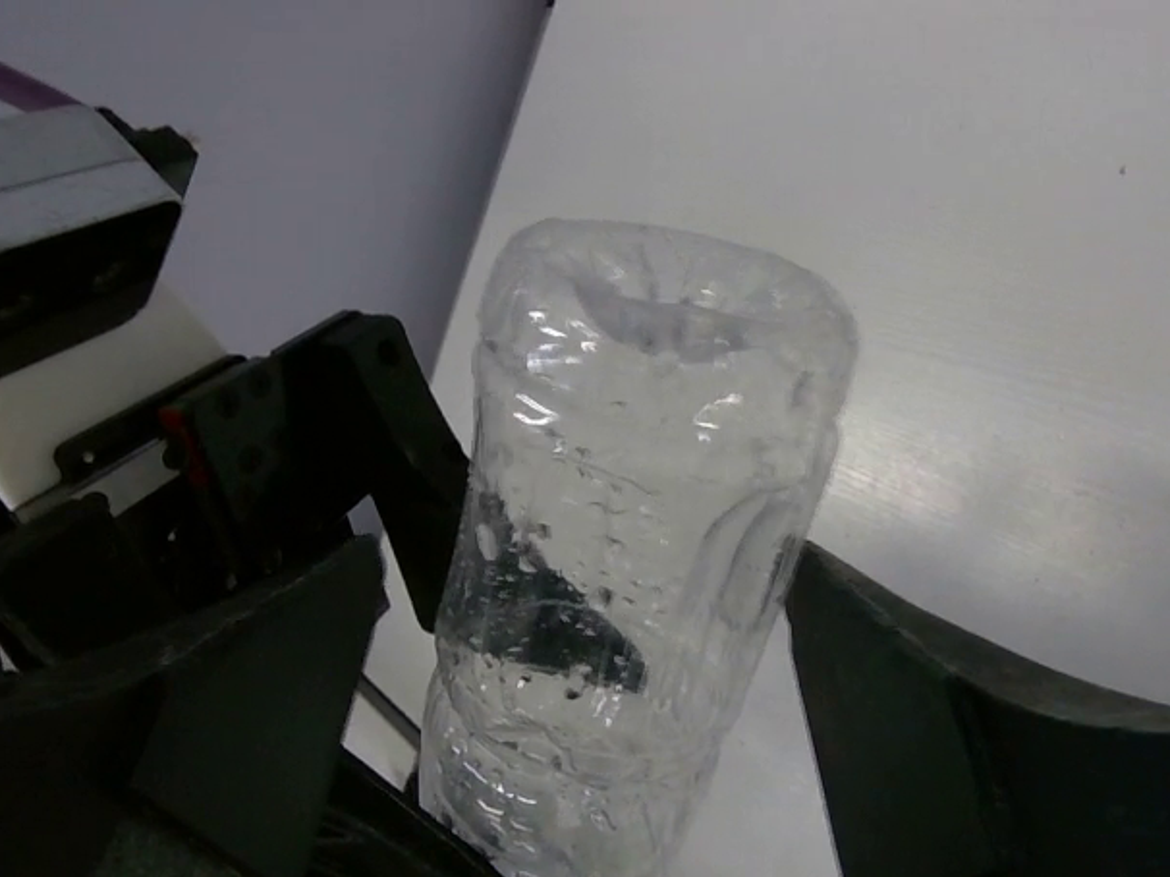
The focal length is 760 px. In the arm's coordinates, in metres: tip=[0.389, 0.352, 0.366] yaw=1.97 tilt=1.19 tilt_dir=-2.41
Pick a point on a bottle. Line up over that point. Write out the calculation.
Bottle: pixel (622, 512)
Spot straight below the gripper: (998, 593)
Offset right in the image: about 0.024 m (measured in the arm's xy plane; from this camera angle, the point appears left of the landing spot)
Offset up in the image: about 0.005 m
Image right, in the arm's axes = (cos(yaw), sin(yaw)) = (cos(1.97), sin(1.97)) = (-0.389, 0.921)
Image up, in the arm's axes = (-sin(yaw), cos(yaw)) = (-0.921, -0.389)
Move = offset right * image right + offset up * image up = 0.024 * (-0.389, 0.921) + 0.005 * (-0.921, -0.389) = (-0.014, 0.020) m
Goal = tip + move = (0.389, 0.352) + (-0.014, 0.020) = (0.375, 0.372) m
Length of the move = sqrt((-0.014)^2 + 0.020^2) = 0.024 m
Lined up before moving (within 0.02 m)? 0.024 >= 0.02, so no
